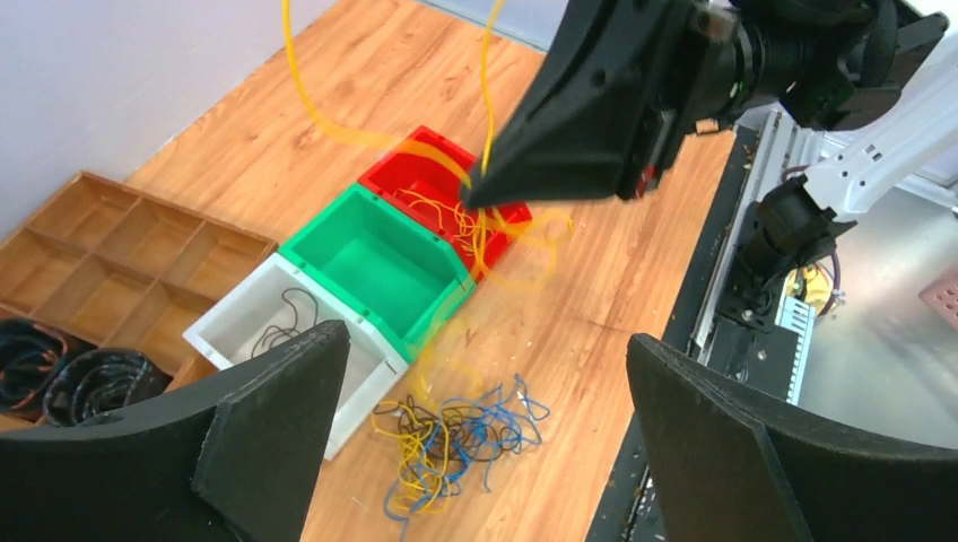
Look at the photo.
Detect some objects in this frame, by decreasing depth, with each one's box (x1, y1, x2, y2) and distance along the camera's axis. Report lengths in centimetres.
red plastic bin: [358, 126, 531, 272]; 62.5 cm
green plastic bin: [279, 184, 476, 364]; 60.0 cm
wooden compartment tray: [0, 172, 277, 391]; 53.9 cm
black string: [373, 395, 520, 474]; 51.4 cm
white plastic bin: [183, 253, 408, 460]; 50.5 cm
yellow string: [372, 401, 451, 514]; 50.5 cm
black cable coil: [43, 348, 172, 427]; 45.7 cm
black cable coil: [0, 318, 94, 420]; 45.3 cm

